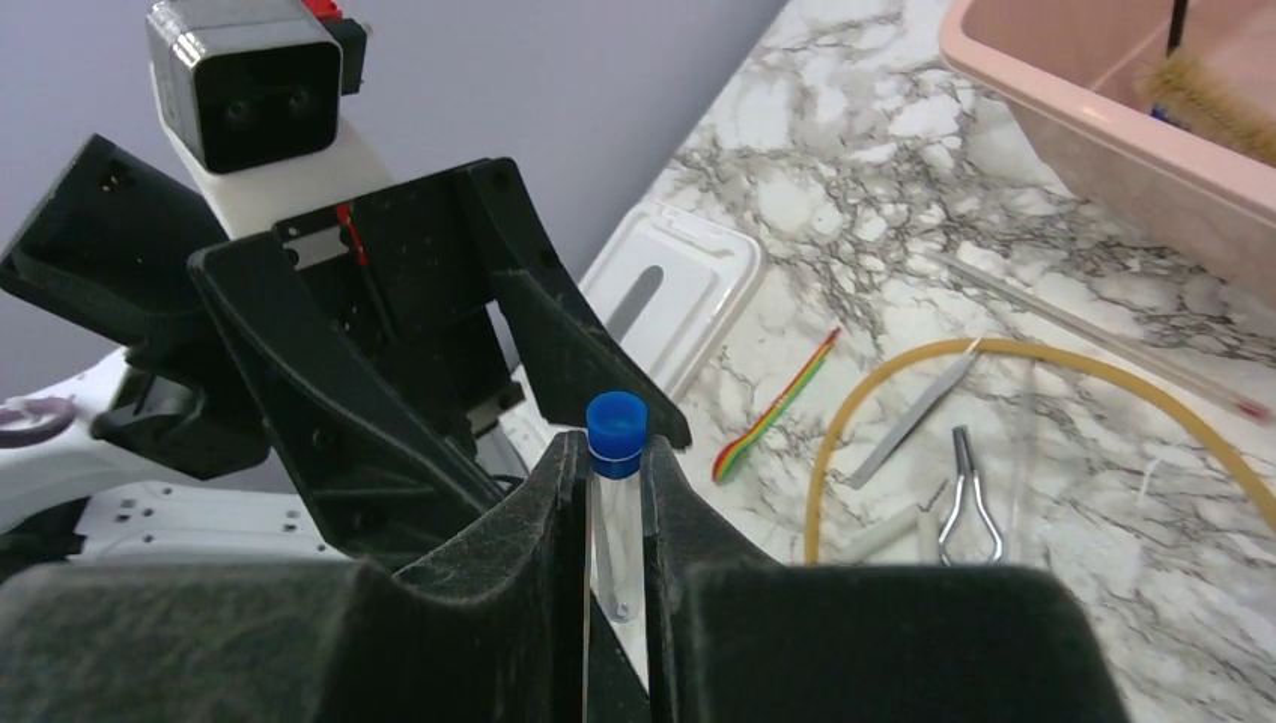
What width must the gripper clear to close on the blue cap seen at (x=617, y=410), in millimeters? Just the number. 12
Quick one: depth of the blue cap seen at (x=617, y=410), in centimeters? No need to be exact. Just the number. 14
